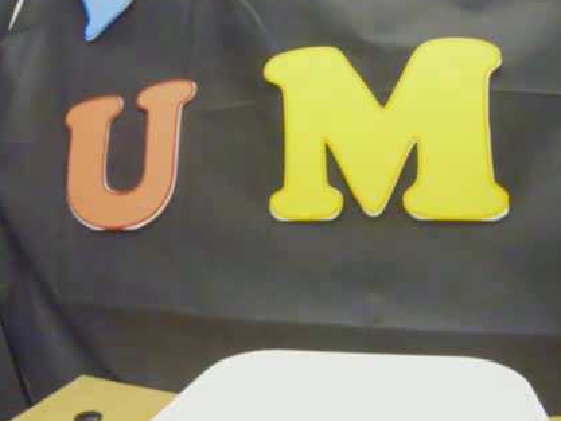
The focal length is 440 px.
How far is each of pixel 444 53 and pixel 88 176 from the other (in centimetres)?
68.7

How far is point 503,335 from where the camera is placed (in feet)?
1.70

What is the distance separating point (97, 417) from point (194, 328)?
26.3 cm

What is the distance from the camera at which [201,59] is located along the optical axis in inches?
28.69

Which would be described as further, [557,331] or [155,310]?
[155,310]

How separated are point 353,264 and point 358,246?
3.1cm

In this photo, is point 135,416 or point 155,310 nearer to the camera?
point 135,416

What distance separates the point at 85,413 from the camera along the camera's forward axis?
0.65m

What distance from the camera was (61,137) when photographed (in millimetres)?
836

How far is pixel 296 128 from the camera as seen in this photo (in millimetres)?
648

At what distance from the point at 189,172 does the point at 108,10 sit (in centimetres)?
52.5

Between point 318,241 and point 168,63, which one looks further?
point 168,63

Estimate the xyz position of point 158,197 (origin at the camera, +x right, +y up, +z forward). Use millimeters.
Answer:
(-219, 33, 752)

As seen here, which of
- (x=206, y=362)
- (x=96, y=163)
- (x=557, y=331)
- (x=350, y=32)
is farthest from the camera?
(x=96, y=163)

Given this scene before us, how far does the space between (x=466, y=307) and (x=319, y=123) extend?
37.2 centimetres

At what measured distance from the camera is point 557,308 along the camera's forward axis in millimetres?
486

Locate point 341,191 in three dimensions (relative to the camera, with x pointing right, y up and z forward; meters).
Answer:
(0.088, 0.032, 0.626)

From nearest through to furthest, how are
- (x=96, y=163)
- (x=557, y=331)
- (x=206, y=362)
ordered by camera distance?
(x=557, y=331)
(x=206, y=362)
(x=96, y=163)

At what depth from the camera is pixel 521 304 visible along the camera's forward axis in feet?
1.67

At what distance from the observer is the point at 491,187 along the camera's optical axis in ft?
1.74

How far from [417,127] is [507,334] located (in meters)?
0.36

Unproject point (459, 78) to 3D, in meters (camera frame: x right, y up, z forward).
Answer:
(0.241, 0.222, 0.547)

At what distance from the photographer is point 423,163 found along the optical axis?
1.879 ft
